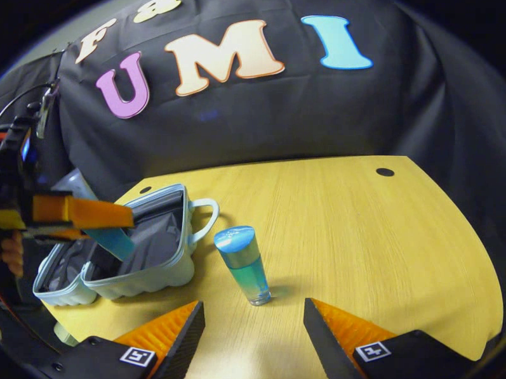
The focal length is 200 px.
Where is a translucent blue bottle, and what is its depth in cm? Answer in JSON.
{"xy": [236, 243], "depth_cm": 17.9}
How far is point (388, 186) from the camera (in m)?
0.422
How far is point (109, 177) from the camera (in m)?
0.885
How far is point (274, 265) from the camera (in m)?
0.323
